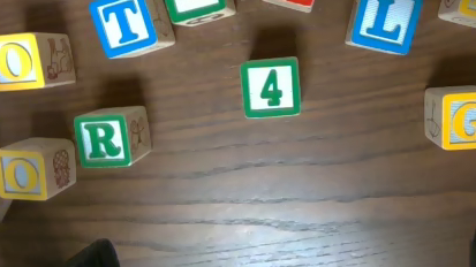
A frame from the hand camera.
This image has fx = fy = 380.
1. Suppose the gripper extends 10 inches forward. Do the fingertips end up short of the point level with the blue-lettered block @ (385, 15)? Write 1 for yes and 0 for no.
0
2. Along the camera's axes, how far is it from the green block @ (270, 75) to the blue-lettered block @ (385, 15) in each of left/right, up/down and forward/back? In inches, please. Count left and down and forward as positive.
-2.3, -1.1, -0.4
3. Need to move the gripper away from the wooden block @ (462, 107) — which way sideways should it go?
left
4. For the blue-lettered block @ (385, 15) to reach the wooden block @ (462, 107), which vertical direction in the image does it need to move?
down
